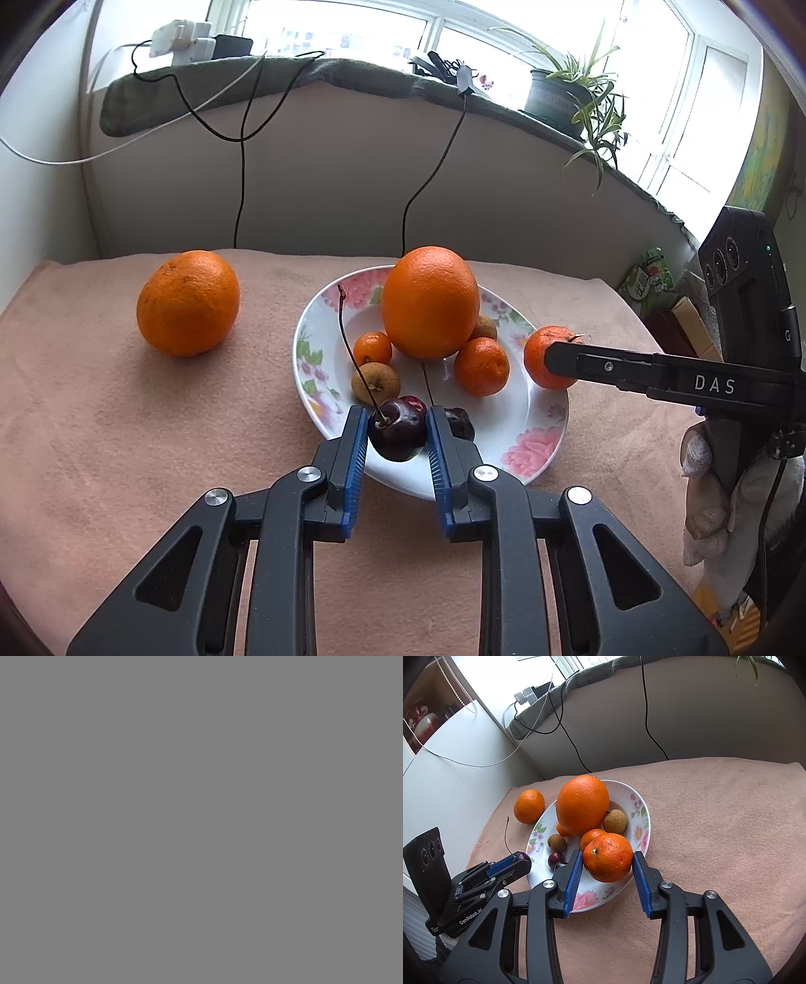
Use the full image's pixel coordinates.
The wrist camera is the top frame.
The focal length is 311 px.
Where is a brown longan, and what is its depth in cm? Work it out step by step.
Pixel: (376, 381)
Opposite edges: (352, 393), (396, 372)
Apparent size = sqrt((396 - 352)^2 + (393 - 372)^2) = 49 px
Real size ≈ 2.7 cm
Distance = focal length * real size / apparent size = 311 * 2.7 / 49 = 17.1 cm
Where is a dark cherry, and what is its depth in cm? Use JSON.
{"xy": [397, 427], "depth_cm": 11.4}
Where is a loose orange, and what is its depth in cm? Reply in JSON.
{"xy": [187, 303], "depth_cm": 14.4}
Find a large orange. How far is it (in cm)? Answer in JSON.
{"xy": [429, 303], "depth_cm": 17.4}
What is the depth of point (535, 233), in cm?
50.5
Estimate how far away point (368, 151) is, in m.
0.337
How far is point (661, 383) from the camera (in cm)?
8.9
